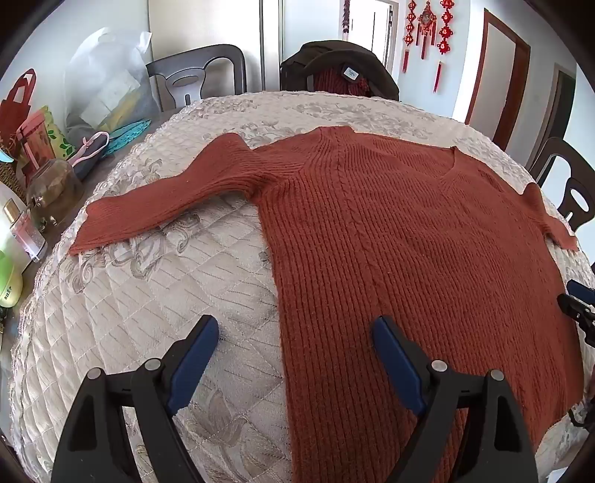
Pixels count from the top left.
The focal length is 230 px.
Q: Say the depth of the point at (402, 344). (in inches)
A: About 3.2 inches.
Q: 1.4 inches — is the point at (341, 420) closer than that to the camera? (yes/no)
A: no
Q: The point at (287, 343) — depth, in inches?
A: Around 4.2 inches.
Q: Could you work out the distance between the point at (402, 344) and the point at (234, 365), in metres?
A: Approximately 0.082 metres.
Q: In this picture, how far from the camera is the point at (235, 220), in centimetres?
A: 17.2 centimetres.
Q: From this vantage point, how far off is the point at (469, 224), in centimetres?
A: Somewhere near 16.6 centimetres.
